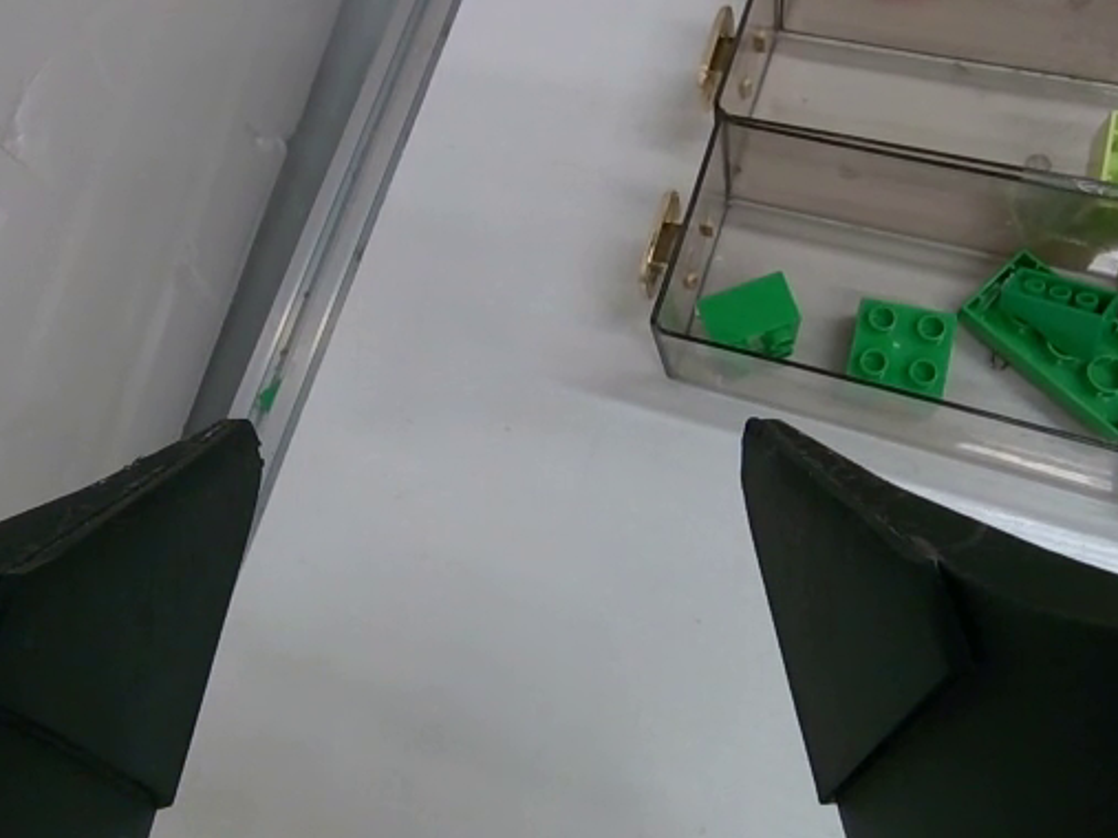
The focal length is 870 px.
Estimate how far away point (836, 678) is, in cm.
10.2
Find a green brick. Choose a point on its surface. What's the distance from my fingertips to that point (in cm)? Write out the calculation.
Where the fingertips would meet: at (492, 437), depth ≈ 14.9 cm
Green brick: at (900, 351), depth ≈ 29.4 cm
Forward = object depth - fingertip depth = 29.4 - 14.9 = 14.5 cm
Right of the fingertips ≈ 13.4 cm
Down from the fingertips ≈ -1.3 cm
Distance = sqrt(forward^2 + right^2 + down^2) = sqrt(14.5^2 + 13.4^2 + (-1.3)^2) = 19.8 cm
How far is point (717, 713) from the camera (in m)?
0.289
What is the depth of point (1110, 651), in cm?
5.4
